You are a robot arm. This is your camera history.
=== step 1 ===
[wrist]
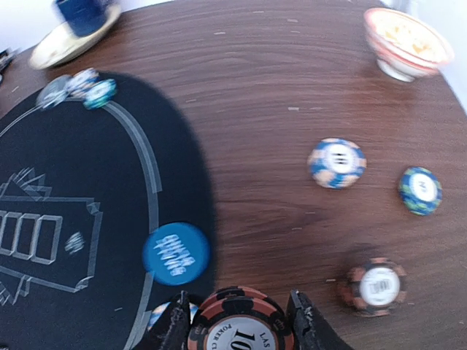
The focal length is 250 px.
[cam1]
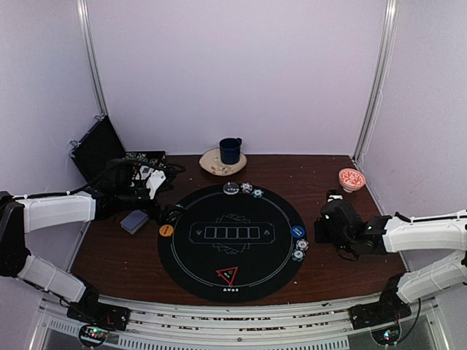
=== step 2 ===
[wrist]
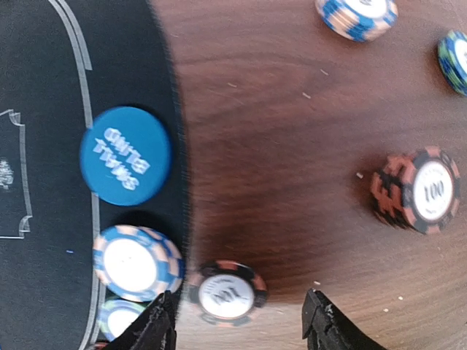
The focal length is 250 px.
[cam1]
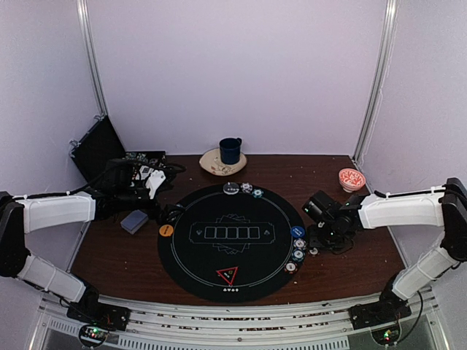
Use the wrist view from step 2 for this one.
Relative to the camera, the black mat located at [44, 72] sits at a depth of 11.3 cm.
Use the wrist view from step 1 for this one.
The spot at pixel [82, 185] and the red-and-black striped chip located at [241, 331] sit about 20.9 cm from each other.
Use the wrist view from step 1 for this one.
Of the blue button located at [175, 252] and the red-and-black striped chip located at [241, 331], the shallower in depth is the red-and-black striped chip.
